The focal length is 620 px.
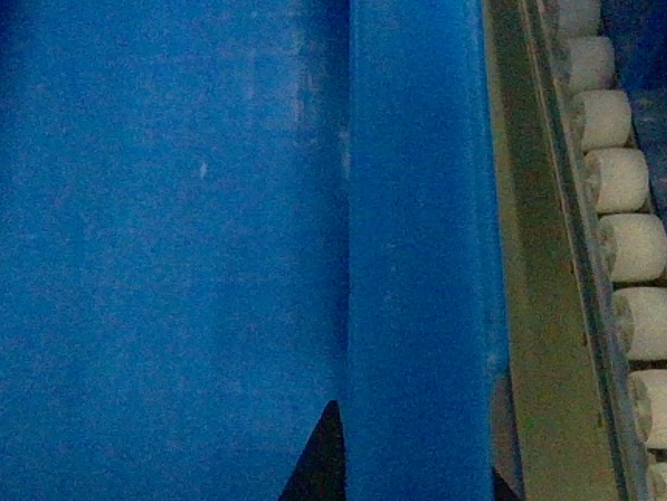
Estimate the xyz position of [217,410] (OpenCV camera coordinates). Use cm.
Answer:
(-4.2, 5.8, 22.5)

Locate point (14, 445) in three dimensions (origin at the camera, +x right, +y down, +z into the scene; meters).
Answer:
(-0.118, 0.072, 0.226)

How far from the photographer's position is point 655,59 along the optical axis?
27.9cm

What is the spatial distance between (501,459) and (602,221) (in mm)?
118

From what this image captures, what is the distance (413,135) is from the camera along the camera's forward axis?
76mm

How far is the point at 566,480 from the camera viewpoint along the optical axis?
242mm

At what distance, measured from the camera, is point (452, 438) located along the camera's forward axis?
0.065 meters

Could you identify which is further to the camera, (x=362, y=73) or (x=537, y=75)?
(x=537, y=75)

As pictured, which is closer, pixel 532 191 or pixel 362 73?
pixel 362 73

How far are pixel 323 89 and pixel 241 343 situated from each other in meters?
0.119

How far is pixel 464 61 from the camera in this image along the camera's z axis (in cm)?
7.9

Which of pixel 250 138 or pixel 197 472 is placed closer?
pixel 197 472

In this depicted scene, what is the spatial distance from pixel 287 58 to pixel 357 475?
0.794 ft

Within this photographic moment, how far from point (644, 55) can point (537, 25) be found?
0.249 feet

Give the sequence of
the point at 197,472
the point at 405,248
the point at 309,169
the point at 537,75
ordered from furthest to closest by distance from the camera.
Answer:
the point at 537,75 > the point at 309,169 > the point at 197,472 > the point at 405,248

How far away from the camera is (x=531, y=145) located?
0.322 meters

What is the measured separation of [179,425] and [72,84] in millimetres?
164

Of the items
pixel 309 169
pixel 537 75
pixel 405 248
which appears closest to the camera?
pixel 405 248

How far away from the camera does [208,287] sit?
23.7 cm

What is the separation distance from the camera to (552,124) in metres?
0.320

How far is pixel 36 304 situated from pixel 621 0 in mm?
306

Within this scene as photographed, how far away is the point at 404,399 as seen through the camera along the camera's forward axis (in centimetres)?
6.7

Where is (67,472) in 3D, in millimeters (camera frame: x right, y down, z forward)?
(-96, 80, 220)
